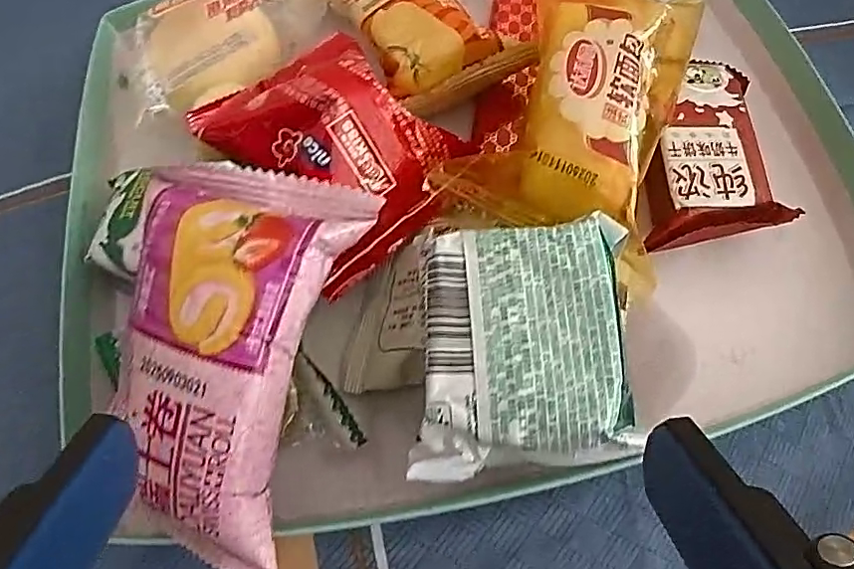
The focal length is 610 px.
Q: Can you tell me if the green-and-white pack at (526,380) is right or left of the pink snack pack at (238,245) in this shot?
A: Right.
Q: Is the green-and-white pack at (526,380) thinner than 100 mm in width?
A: Yep.
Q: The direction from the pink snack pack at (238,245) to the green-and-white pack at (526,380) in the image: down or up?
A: Down.
